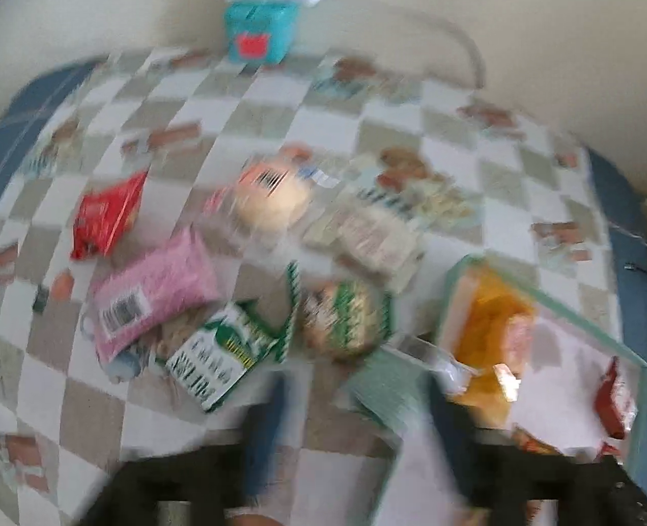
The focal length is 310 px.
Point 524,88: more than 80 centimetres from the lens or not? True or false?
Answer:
False.
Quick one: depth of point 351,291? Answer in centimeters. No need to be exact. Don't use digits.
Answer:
Twenty-one centimetres.
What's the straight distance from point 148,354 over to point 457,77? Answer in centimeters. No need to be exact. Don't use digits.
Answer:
Fifty centimetres.
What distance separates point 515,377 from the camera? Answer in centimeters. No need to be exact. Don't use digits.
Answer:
Seventeen centimetres.
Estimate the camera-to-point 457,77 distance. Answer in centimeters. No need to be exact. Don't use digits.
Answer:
Thirty-seven centimetres.
